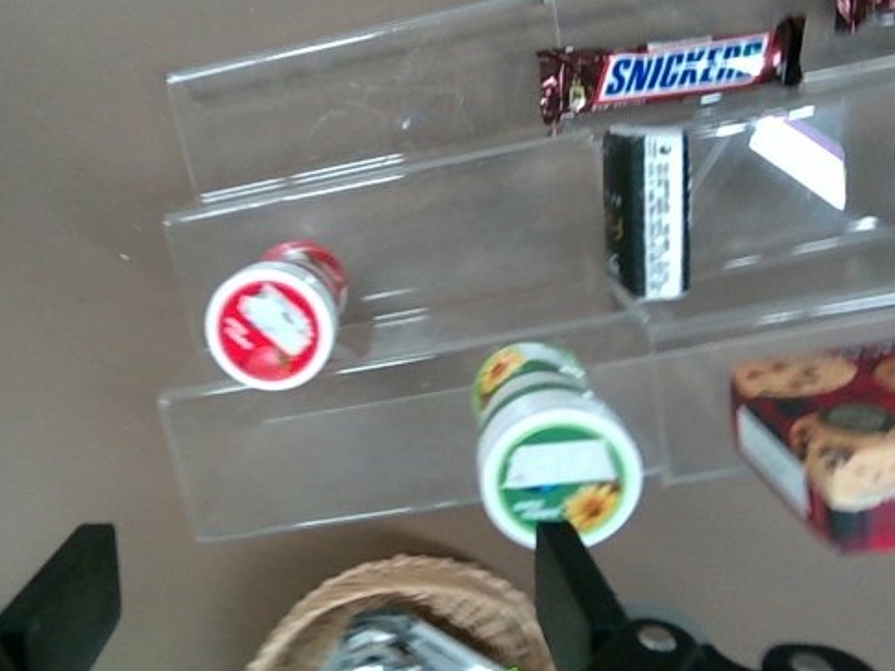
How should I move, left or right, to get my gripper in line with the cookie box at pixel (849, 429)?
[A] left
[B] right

B

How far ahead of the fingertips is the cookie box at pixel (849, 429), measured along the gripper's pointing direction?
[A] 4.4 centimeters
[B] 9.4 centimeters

B

